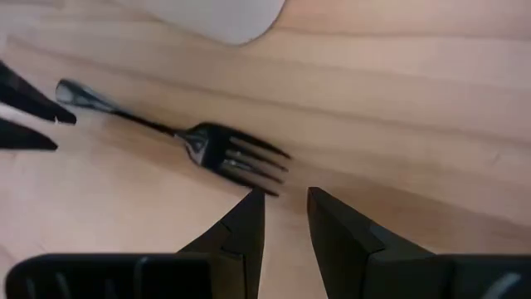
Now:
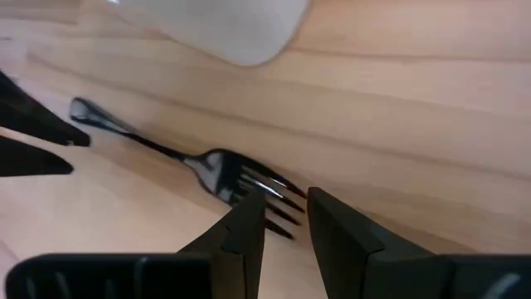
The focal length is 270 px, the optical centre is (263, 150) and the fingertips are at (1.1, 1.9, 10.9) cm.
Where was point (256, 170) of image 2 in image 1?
[244, 140]
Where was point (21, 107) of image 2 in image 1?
[10, 82]
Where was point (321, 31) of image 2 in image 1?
[305, 12]
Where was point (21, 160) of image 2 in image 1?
[5, 135]
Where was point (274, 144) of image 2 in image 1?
[260, 115]
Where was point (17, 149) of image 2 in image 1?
[3, 126]
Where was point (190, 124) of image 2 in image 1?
[179, 101]
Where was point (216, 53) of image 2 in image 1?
[204, 33]
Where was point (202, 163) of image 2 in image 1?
[191, 137]
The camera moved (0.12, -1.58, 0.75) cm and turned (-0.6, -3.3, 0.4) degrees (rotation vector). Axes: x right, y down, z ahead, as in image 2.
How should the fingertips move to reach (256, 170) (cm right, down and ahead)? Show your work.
In image 1: (244, 140)
Lens distortion: small
Without the rotation = (244, 140) rotated by (0.6, 3.3, -0.4) degrees = (259, 137)
Shift in y = 137 - 170 = -33 px
Pixels from centre = 137 - 150 = -13 px
Depth = (focal length · move down - pixels from centre · move ahead) / shift = (270 · (-1.58) - (-13) · 0.75) / (-33) = (-426.6 - (-9.75)) / (-33) = -416.85 / (-33) = 12.6 cm
Right of the camera = (x - centre x) · depth / focal length = (256 - 263) · 12.6 / 270 = -0.3 cm
Down from the camera = (y - centre y) · depth / focal length = (170 - 150) · 12.6 / 270 = 0.9 cm
From the fingertips = (right, down, depth) - fingertips = (-0.3, 0.9, 12.6) - (1.1, 1.9, 10.9) = (-1.4, -1.0, 1.7) cm
Would closing now pinch that exact spot? no
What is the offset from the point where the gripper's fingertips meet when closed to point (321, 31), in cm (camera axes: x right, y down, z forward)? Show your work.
In image 1: (305, 12)
Lens distortion: small
Without the rotation = (305, 12) rotated by (0.6, 3.3, -0.4) degrees = (320, 7)
Shift in y = 7 - 31 = -24 px
Pixels from centre = 7 - 150 = -143 px
Depth = (focal length · move down - pixels from centre · move ahead) / shift = (270 · (-1.58) - (-143) · 0.75) / (-24) = (-426.6 - (-107.25)) / (-24) = -319.35 / (-24) = 13.3 cm
Right of the camera = (x - centre x) · depth / focal length = (321 - 263) · 13.3 / 270 = 2.9 cm
Down from the camera = (y - centre y) · depth / focal length = (31 - 150) · 13.3 / 270 = -5.9 cm
From the fingertips = (right, down, depth) - fingertips = (2.9, -5.9, 13.3) - (1.1, 1.9, 10.9) = (1.8, -7.8, 2.4) cm
Would closing now pinch that exact spot? no
